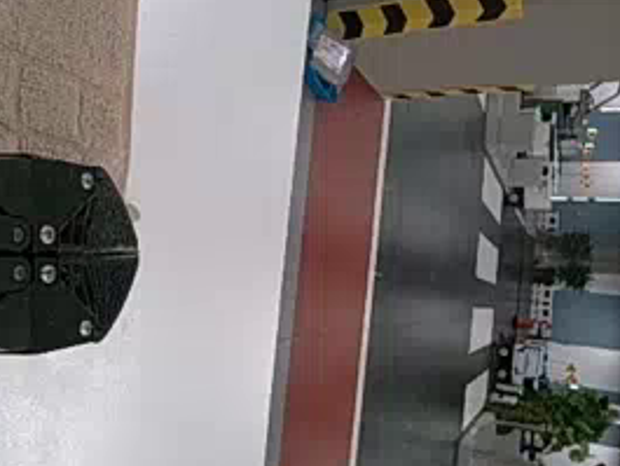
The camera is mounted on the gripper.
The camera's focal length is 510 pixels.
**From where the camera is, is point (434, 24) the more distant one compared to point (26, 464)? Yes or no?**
Yes.

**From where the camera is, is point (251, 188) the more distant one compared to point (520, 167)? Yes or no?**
No.

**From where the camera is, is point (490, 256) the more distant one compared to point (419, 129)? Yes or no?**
Yes.

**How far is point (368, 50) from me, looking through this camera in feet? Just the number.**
7.7

